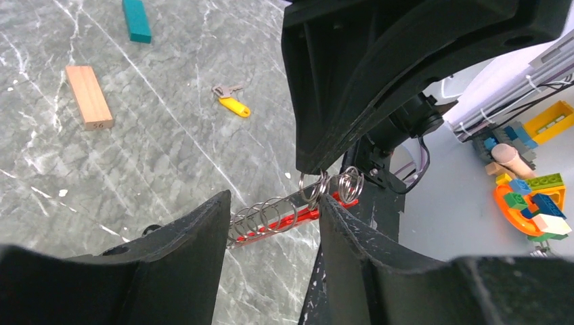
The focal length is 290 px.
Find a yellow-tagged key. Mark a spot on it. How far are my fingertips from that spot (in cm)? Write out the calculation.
Where the fingertips would meet: at (274, 198), depth ≈ 14.9 cm
Yellow-tagged key: at (228, 101), depth ≈ 41.0 cm
Ahead = object depth − fingertip depth = 41.0 − 14.9 = 26.1 cm
Right of the fingertips ≈ -7.5 cm
Down from the fingertips ≈ -10.5 cm
Total distance = √(ahead² + right² + down²) = √(26.1² + (-7.5)² + (-10.5)²) = 29.1 cm
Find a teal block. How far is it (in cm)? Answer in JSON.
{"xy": [142, 25], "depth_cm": 39.3}
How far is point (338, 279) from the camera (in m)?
0.095
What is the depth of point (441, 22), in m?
0.082
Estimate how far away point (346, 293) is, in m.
0.084
